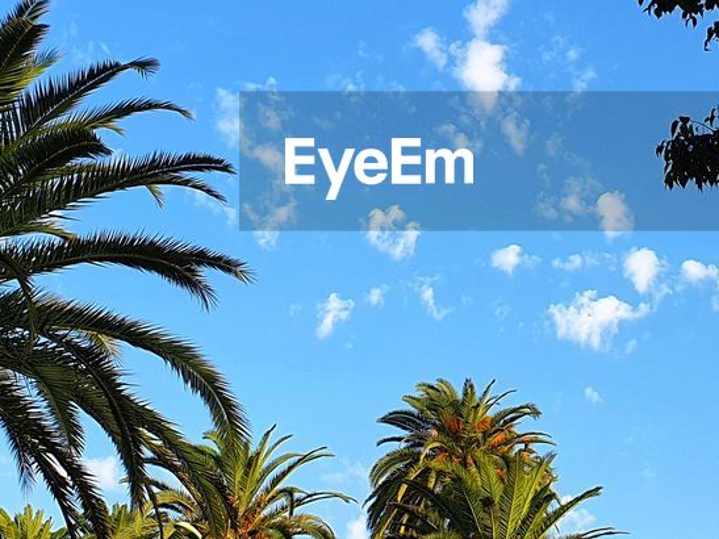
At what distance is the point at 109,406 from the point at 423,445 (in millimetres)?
29560

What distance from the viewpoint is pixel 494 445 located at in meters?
44.7

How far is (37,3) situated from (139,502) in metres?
6.90

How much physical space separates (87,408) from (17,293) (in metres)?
1.86

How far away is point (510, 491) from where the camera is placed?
3241 centimetres

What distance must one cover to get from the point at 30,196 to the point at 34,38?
2101 millimetres

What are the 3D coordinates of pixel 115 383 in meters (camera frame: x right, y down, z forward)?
(-3.29, 1.52, 18.43)

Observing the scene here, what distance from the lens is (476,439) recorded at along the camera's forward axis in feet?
146

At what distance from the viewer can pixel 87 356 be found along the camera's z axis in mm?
18355

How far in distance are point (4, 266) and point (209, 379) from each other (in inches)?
136

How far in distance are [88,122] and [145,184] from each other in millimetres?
1121

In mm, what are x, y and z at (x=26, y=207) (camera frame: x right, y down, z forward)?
(-4354, -850, 17802)

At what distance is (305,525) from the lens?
38.7 meters

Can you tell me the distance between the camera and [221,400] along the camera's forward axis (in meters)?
19.1

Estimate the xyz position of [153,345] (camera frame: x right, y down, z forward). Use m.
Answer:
(-2.88, 1.04, 19.07)

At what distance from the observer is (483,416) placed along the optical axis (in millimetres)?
45090

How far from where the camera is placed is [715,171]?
13.4m

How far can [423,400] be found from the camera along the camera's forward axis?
47.1 meters
